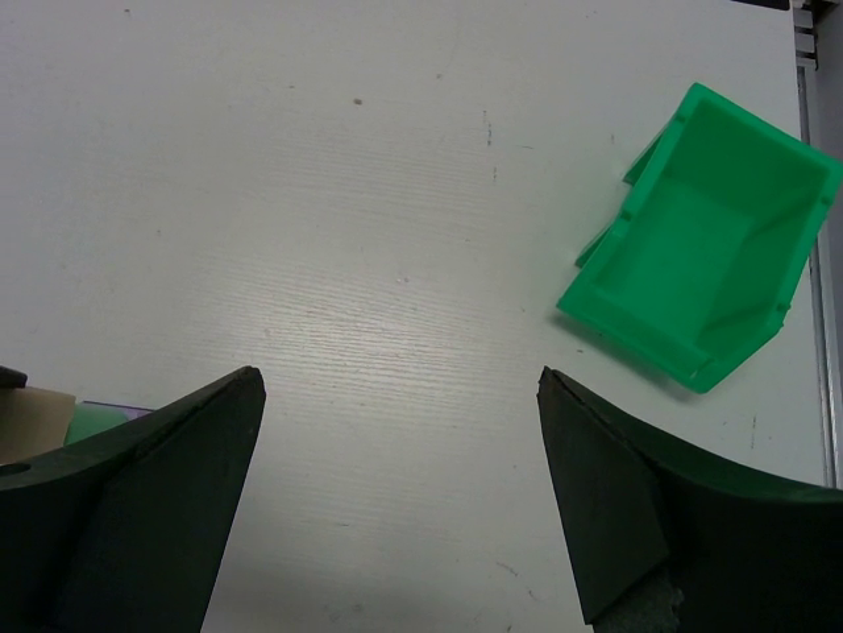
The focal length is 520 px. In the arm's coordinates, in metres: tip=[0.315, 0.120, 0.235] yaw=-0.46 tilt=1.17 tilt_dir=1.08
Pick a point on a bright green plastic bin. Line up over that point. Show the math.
Bright green plastic bin: pixel (689, 280)
Spot straight below the gripper: (392, 436)
Gap right in the image ≈ 0.233 m
Gap up in the image ≈ 0.123 m
Image right, in the arm's axes = (cos(yaw), sin(yaw)) = (cos(-0.46), sin(-0.46)) = (0.896, -0.444)
Image up, in the arm's axes = (-sin(yaw), cos(yaw)) = (0.444, 0.896)
Move = gap right × image right + gap up × image up = 0.233 × (0.896, -0.444) + 0.123 × (0.444, 0.896) = (0.263, 0.007) m
Target = tip + move = (0.315, 0.120) + (0.263, 0.007) = (0.578, 0.127) m
Length of the move = √(0.263² + 0.007²) = 0.263 m
Lined up already (within 0.02 m)? 0.263 ≥ 0.02, so no
